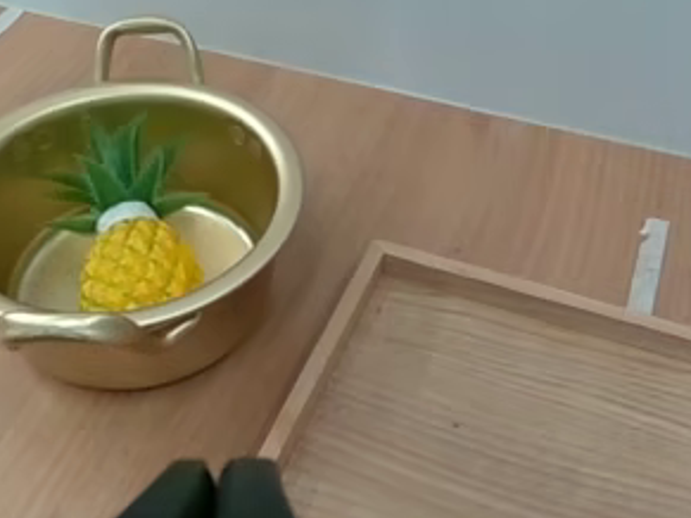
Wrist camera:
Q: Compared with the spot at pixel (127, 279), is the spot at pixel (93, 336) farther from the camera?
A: no
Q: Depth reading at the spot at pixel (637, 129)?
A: around 53.4 cm
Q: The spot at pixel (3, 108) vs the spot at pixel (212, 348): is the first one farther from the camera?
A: yes
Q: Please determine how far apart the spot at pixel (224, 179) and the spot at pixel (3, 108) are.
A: around 18.9 cm
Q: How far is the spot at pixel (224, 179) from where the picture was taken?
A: around 46.8 cm
